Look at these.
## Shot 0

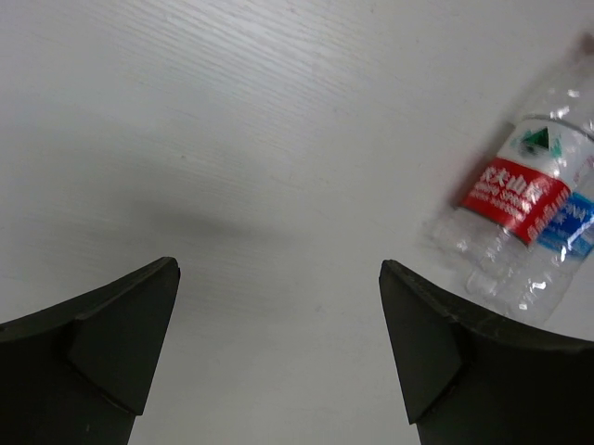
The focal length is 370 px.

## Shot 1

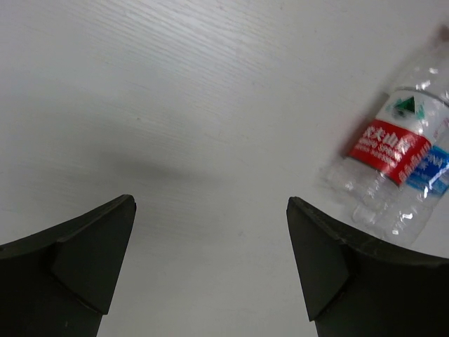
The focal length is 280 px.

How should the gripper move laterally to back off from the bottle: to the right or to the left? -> left
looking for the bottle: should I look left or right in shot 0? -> right
